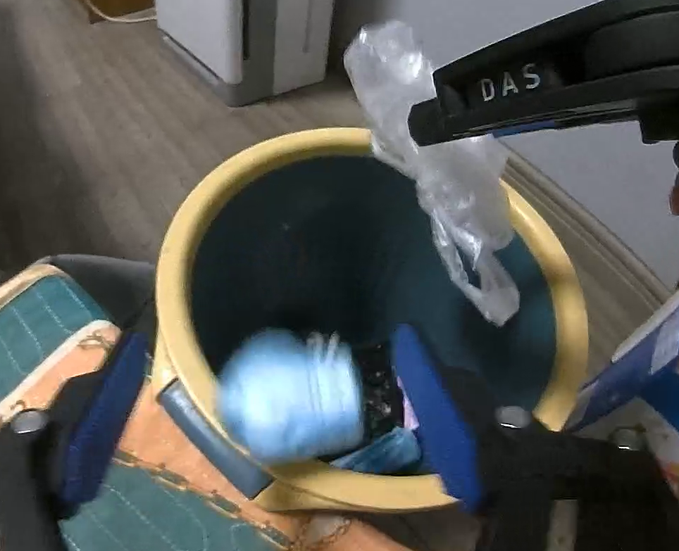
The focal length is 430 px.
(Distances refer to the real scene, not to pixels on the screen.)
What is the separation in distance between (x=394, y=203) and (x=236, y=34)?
49.9 centimetres

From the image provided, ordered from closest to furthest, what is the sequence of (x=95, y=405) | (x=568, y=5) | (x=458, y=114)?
(x=95, y=405)
(x=458, y=114)
(x=568, y=5)

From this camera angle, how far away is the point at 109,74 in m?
0.777

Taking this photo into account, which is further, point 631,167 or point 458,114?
point 631,167

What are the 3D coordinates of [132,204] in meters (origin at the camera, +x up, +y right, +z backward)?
(0.100, -0.300, -0.576)

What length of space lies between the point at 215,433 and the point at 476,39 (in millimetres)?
683

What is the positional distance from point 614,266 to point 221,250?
0.620 metres

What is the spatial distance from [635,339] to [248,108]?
0.752 meters

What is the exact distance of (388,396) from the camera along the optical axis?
382 millimetres

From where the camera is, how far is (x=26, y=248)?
0.495 meters

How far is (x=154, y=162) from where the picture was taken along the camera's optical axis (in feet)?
2.076

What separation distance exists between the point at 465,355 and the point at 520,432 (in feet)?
1.010

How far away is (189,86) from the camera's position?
77.8 cm

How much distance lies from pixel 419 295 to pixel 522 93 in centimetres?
33.1

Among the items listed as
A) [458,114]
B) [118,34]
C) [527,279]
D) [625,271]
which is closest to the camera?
[458,114]

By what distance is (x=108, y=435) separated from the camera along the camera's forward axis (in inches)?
3.27

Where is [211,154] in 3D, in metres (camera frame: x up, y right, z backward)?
(0.196, -0.206, -0.664)

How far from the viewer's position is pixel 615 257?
1.954 feet

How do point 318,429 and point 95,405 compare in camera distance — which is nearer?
point 95,405

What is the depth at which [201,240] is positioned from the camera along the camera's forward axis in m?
0.243

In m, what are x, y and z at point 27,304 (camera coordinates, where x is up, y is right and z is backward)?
(-0.023, -0.186, -0.213)

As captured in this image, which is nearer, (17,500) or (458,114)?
(17,500)

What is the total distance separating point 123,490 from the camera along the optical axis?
17.4cm
